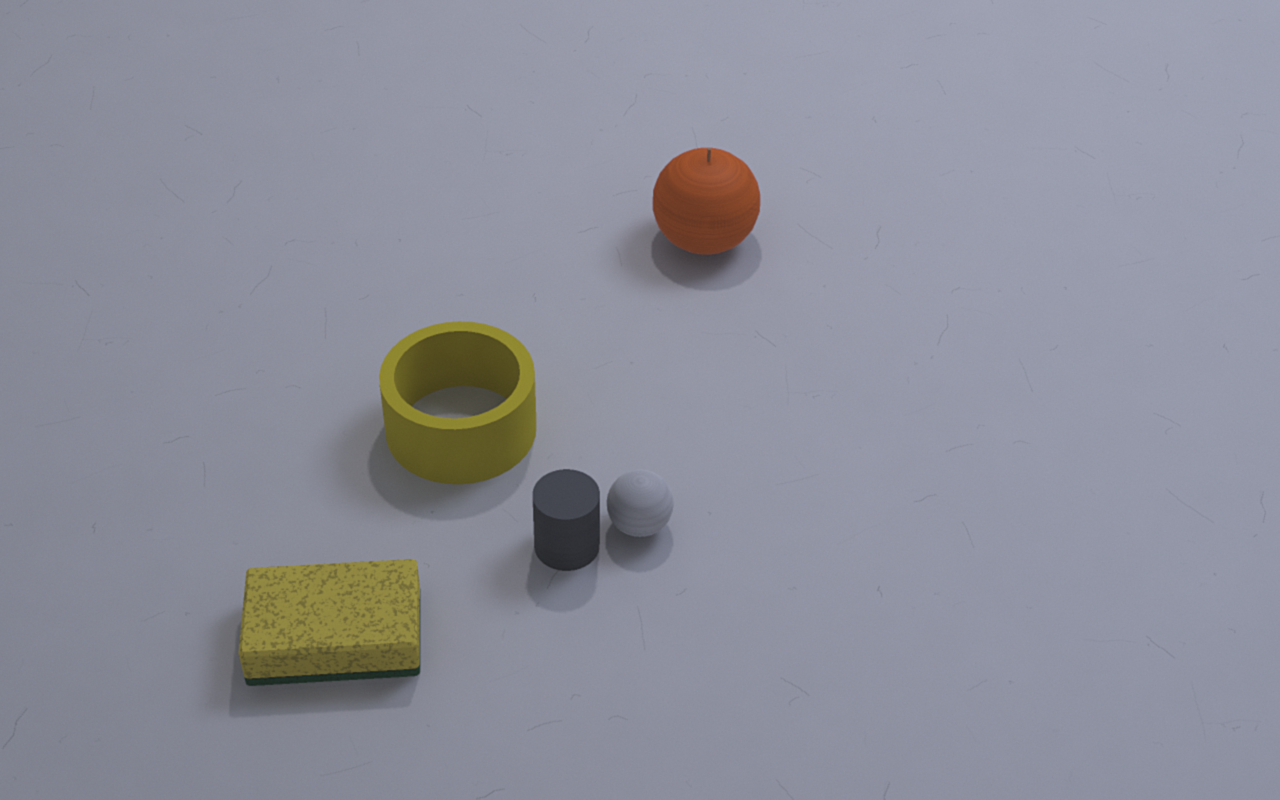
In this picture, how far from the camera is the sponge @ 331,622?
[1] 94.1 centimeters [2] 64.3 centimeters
1
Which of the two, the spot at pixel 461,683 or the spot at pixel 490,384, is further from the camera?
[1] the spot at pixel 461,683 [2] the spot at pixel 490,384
2
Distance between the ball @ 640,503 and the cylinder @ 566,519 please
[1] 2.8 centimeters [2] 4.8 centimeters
2
